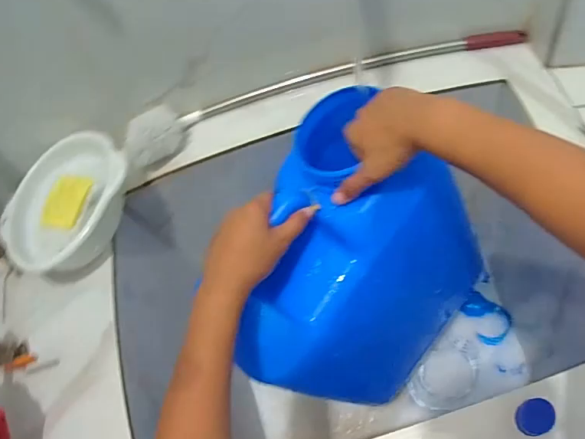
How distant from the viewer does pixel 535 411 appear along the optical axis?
38.5 cm

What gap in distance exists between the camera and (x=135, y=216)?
2.229ft

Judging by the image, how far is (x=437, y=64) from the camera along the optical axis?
633 millimetres

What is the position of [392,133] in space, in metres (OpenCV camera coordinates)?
(0.083, -0.075, 0.398)

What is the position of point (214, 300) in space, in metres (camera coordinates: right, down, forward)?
(-0.067, 0.065, 0.395)

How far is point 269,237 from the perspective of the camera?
0.439 meters

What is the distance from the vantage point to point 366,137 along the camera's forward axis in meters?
0.418

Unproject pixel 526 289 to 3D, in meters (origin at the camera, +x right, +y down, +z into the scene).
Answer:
(0.441, 0.126, 0.807)

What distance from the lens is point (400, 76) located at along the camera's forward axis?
636 millimetres

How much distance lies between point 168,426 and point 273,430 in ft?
1.826

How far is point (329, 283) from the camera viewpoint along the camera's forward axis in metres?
0.471

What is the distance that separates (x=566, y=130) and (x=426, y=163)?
252 millimetres

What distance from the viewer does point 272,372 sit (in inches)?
17.96

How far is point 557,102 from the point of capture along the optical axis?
1.860 ft
